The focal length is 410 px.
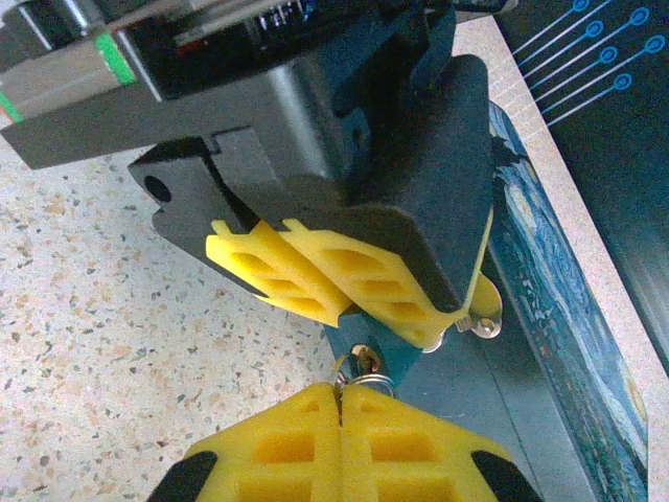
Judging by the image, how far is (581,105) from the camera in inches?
19.78

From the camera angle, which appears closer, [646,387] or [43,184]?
[43,184]

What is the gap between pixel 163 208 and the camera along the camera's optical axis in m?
0.081

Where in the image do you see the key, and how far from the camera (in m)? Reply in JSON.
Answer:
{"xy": [362, 369], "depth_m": 0.100}

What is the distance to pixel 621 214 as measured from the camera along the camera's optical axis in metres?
0.488

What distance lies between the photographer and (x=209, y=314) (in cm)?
16.1

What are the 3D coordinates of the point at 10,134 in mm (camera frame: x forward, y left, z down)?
(76, 61, -23)

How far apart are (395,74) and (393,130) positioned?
1.0 centimetres

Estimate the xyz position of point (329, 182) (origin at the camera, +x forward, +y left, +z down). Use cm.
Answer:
(5.5, 0.1, -1.0)

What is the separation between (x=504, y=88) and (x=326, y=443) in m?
0.500

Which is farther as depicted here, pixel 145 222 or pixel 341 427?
pixel 145 222

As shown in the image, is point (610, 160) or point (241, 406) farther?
point (610, 160)

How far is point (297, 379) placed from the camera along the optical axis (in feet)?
0.572

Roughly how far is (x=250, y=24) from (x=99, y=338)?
0.382 ft

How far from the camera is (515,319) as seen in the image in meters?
0.131

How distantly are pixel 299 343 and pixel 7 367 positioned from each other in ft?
0.333

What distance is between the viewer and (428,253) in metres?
0.063

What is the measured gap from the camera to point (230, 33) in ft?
0.202
